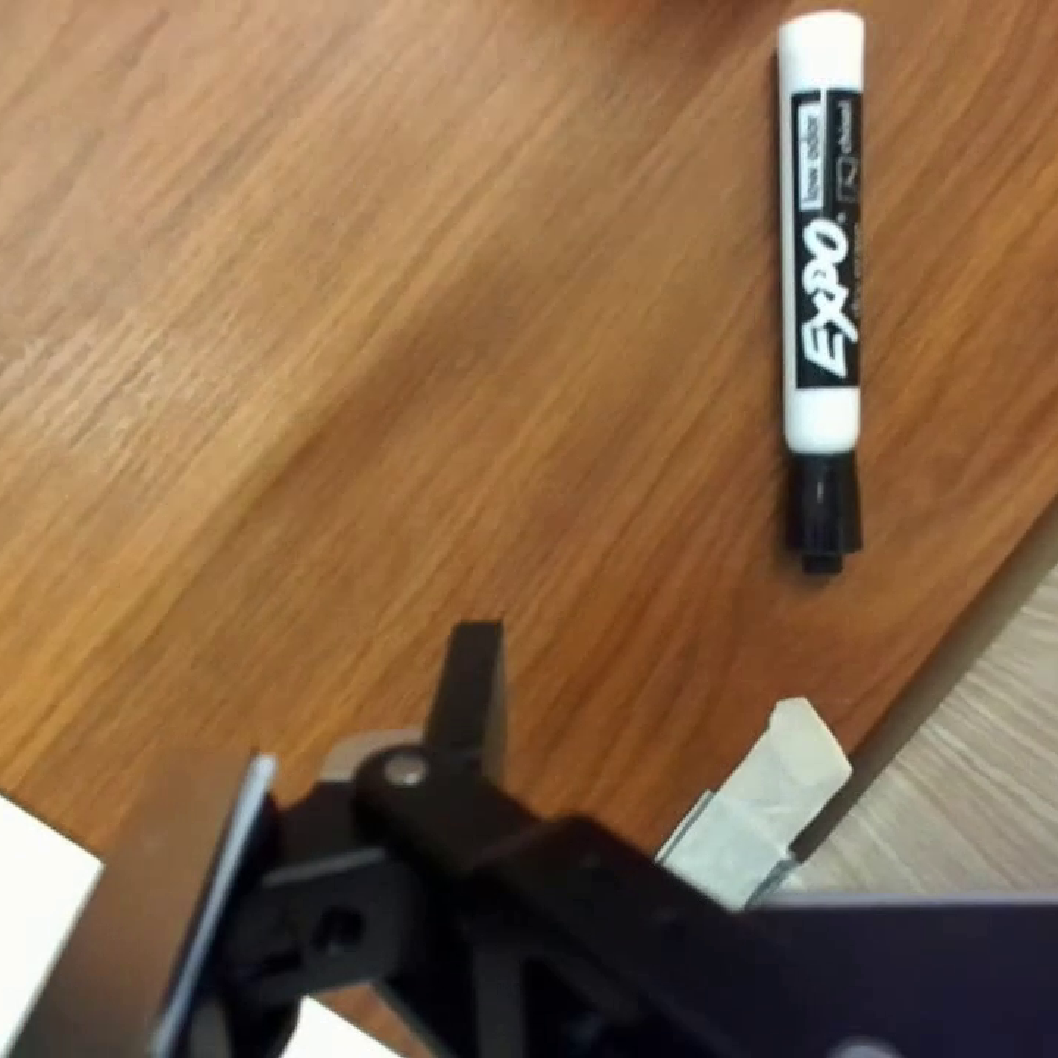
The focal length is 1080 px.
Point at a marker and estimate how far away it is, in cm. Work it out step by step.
Pixel: (826, 203)
Edges: (783, 293), (860, 293)
Apparent size = 860 − 783 = 77 px
Physical size ≈ 1.7 cm
Depth = focal length × physical size / apparent size = 1080 × 1.7 / 77 = 23.8 cm
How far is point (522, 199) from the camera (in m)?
0.235
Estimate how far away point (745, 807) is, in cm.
26.2
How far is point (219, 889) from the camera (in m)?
0.092
